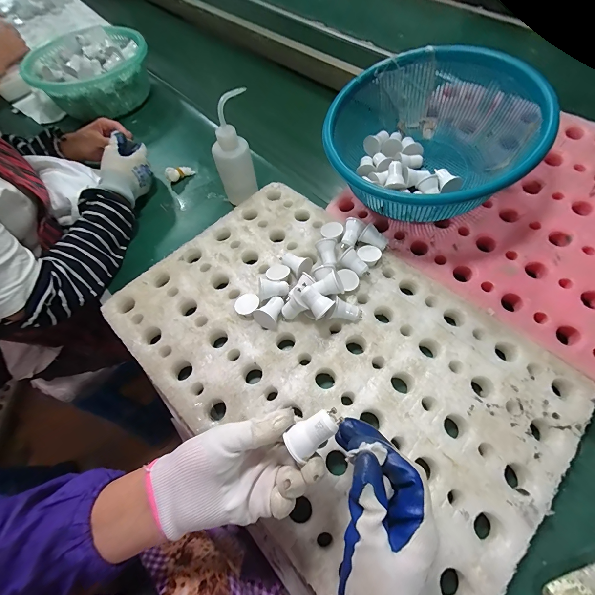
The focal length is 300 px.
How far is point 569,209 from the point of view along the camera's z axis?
42.9cm

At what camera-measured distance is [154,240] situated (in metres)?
0.545

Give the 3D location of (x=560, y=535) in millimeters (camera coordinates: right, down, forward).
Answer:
(276, 250, 313)

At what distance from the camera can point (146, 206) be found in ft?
1.935

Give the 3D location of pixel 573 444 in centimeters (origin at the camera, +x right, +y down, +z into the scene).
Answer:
(29.7, 15.9, 32.1)

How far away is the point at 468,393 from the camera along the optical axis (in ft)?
1.155

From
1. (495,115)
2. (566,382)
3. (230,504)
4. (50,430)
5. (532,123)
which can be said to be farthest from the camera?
(50,430)

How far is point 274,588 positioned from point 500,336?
1.279 feet

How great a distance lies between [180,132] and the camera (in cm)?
69.8

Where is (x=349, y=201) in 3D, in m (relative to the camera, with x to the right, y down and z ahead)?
(0.089, -0.167, 0.516)

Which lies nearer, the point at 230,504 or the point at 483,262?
the point at 230,504

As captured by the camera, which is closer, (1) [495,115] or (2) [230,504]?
(2) [230,504]

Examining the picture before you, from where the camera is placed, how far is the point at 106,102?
681mm

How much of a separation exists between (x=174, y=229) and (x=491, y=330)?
0.539 metres

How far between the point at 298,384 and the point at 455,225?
1.104 feet

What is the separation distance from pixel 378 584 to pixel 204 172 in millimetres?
666

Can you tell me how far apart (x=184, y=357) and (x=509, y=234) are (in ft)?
1.617

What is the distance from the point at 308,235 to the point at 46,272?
1.260ft

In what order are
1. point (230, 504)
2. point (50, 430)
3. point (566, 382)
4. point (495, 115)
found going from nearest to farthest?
point (230, 504) < point (566, 382) < point (495, 115) < point (50, 430)

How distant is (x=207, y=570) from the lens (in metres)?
0.287

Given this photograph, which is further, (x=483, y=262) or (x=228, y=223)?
(x=228, y=223)

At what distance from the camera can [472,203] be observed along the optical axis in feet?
1.377

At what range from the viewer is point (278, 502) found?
0.220 meters
